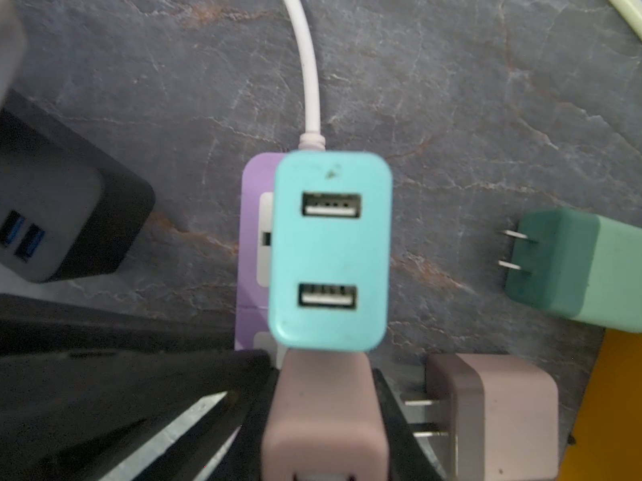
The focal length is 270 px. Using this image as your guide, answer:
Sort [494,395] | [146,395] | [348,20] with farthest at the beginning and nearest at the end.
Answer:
[348,20]
[494,395]
[146,395]

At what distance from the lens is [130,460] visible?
137 mm

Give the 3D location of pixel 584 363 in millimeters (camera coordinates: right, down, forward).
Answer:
(130, 57, 135)

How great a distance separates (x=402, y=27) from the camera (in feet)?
0.432

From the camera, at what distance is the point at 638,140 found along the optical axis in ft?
0.435

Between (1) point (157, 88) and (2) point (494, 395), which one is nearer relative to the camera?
(2) point (494, 395)

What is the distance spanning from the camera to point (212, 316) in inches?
5.34

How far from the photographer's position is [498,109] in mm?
132

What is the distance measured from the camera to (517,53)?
0.132 meters

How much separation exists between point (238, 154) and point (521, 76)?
145mm

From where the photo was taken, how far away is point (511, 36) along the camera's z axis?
0.132m

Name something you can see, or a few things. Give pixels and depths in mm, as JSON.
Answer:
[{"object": "pinkish plug", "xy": [320, 420], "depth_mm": 57}]

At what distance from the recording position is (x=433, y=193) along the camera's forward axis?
13.4 cm

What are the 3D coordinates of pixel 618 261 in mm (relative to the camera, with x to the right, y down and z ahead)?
(117, 8, 106)

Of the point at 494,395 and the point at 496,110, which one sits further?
the point at 496,110

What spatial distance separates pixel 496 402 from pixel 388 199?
0.333 feet

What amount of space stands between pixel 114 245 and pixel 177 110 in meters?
0.067

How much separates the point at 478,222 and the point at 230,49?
0.484ft
